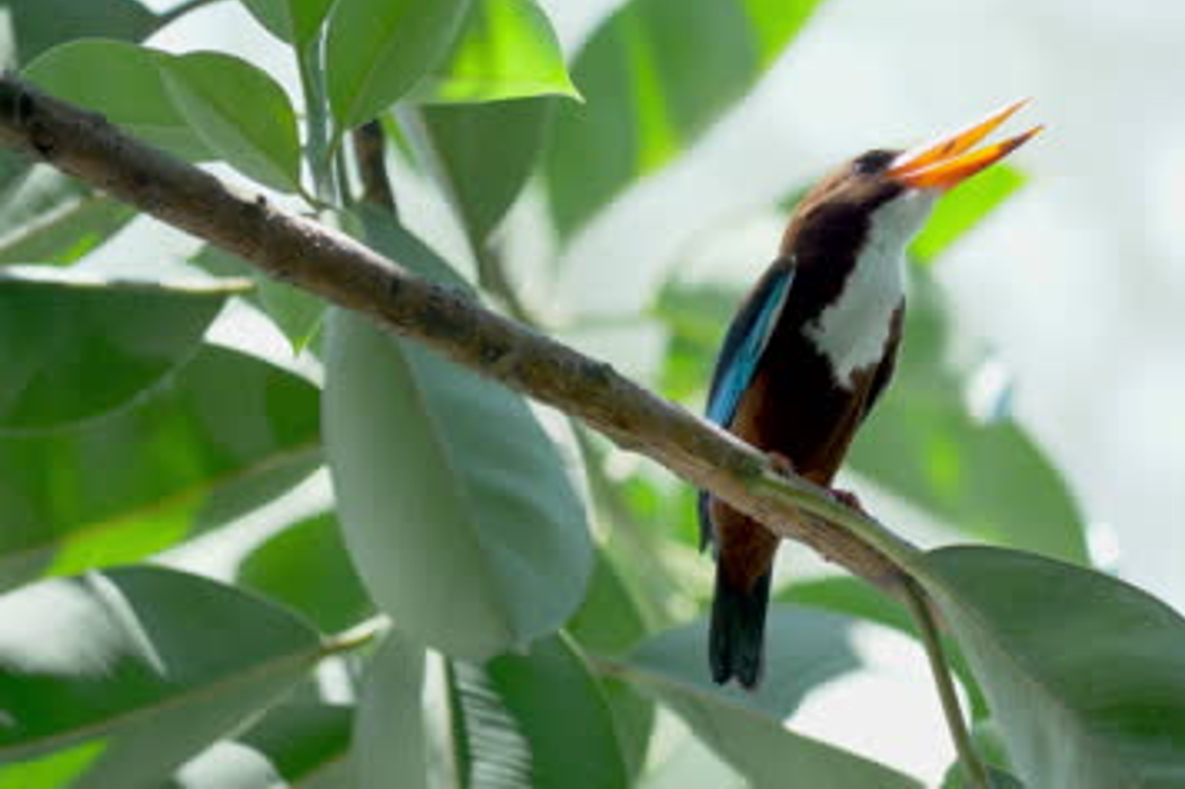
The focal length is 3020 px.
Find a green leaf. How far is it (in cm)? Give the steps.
Location: (447, 487)
Endpoints: (367, 214), (524, 644)
Size in pixels = sqrt((524 - 367)**2 + (644 - 214)**2) = 458 px
True size ~ 14.6 cm
Distance from the camera = focal length * true size / size in pixels = 3020 * 14.6 / 458 = 96.3 cm
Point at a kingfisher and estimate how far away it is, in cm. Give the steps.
Location: (820, 354)
Endpoints: (713, 680), (1020, 101)
Size in pixels = sqrt((1020 - 713)**2 + (680 - 101)**2) = 655 px
True size ~ 27.9 cm
Distance from the camera = focal length * true size / size in pixels = 3020 * 27.9 / 655 = 128.6 cm
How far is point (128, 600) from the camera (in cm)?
100.9
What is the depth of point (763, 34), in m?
1.22
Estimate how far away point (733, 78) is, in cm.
122.7
